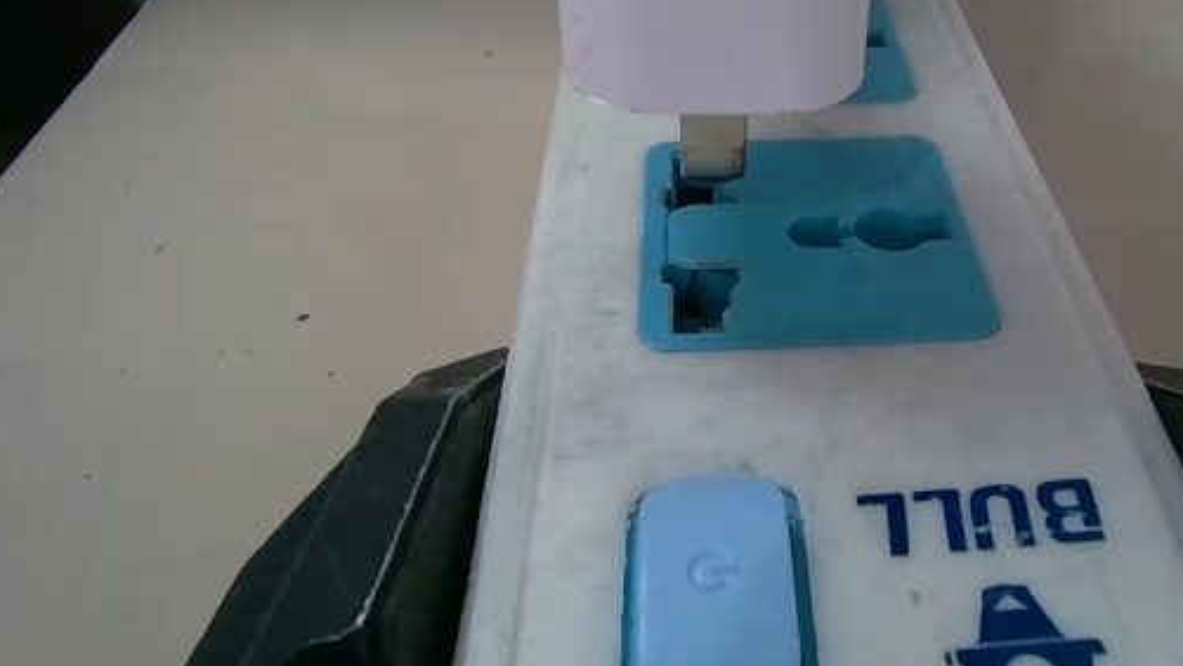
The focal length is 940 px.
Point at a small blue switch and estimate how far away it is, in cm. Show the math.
Pixel: (709, 563)
Edge pixels: (633, 613), (793, 601)
Apparent size = √((793 - 633)² + (613 - 601)²) = 160 px
Actual size ≈ 1.1 cm
Distance = focal length · actual size / apparent size = 940 · 1.1 / 160 = 6.5 cm
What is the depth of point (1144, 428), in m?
0.075
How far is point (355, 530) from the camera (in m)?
0.065
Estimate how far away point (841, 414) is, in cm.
7.7
